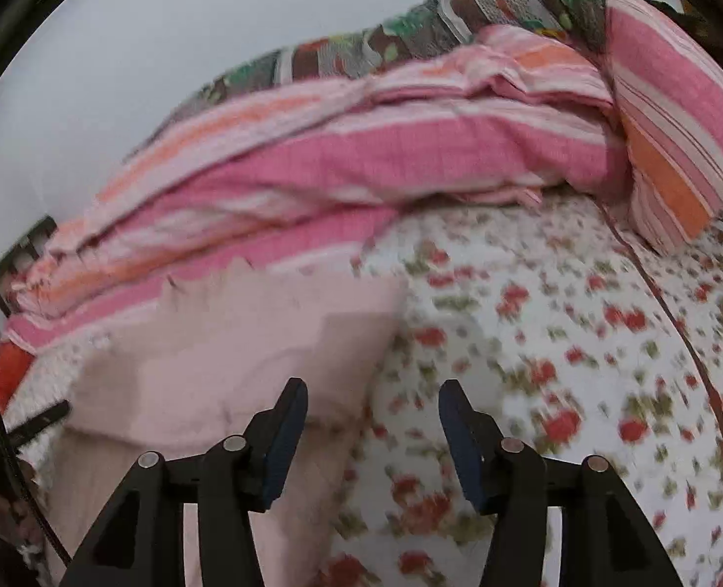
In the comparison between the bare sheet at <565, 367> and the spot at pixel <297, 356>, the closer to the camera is the bare sheet at <565, 367>.
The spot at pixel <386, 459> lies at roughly 0.136 m from the camera.
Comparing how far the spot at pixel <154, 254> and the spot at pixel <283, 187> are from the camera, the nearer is the spot at pixel <283, 187>.
